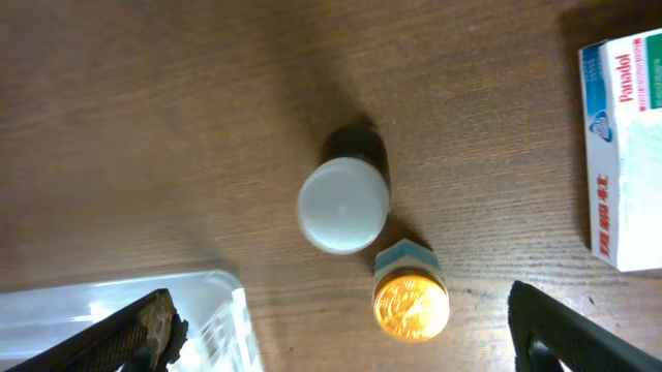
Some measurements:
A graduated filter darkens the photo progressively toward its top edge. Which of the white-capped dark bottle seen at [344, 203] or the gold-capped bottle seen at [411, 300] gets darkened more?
the white-capped dark bottle

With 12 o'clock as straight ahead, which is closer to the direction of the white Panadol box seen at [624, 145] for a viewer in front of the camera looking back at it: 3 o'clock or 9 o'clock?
9 o'clock

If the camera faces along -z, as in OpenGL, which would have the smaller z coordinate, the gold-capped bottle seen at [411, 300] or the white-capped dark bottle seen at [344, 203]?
the gold-capped bottle

